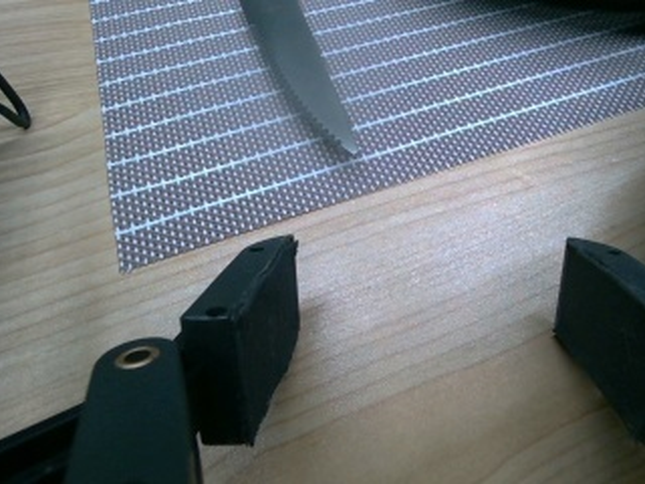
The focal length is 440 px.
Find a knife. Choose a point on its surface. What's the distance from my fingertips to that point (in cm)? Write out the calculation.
Where the fingertips would meet: at (429, 268), depth ≈ 11.2 cm
Knife: at (317, 91), depth ≈ 13.6 cm
Forward = object depth - fingertip depth = 13.6 - 11.2 = 2.4 cm
Right of the fingertips ≈ -3.2 cm
Down from the fingertips ≈ -5.4 cm
Total distance = √(forward² + right² + down²) = √(2.4² + (-3.2)² + (-5.4)²) = 6.7 cm
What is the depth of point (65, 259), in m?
0.11
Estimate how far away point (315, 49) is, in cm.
14.6
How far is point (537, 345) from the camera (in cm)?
10.3
